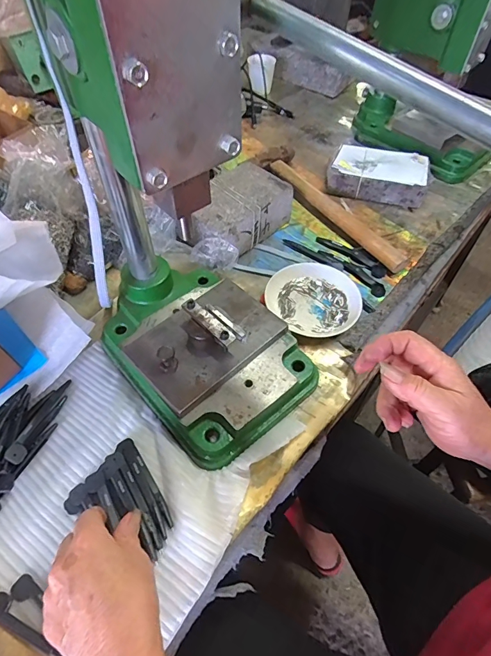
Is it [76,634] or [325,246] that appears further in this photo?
[325,246]

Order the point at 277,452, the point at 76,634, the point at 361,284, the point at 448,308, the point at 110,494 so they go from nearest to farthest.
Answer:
the point at 76,634 < the point at 110,494 < the point at 277,452 < the point at 361,284 < the point at 448,308

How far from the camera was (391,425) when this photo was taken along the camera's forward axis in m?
0.324

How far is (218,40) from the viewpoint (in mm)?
208

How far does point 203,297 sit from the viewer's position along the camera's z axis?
45.6 cm

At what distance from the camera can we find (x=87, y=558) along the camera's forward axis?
25.9 centimetres

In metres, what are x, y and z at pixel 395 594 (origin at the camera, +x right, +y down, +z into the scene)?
(0.145, 0.256, 0.381)

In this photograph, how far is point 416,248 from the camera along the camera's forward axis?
570mm

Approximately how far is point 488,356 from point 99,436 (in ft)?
2.200

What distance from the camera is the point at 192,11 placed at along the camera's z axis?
7.60 inches

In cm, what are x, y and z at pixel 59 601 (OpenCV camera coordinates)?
(-11.8, 17.3, 25.1)

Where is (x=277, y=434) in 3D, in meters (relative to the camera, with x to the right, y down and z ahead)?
(0.032, 0.107, 0.398)

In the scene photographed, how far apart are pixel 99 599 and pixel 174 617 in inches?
3.40

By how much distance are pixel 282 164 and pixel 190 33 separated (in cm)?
48.1

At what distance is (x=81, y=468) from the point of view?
380 millimetres

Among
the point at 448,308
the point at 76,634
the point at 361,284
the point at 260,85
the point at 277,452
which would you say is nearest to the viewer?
the point at 76,634

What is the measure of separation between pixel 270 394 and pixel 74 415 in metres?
0.207

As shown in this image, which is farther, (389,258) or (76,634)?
(389,258)

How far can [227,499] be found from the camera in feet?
1.162

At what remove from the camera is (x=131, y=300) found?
47.1 cm

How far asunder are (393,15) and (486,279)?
2.805ft

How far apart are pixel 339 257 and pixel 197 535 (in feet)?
1.290

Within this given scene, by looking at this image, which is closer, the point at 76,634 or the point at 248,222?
the point at 76,634
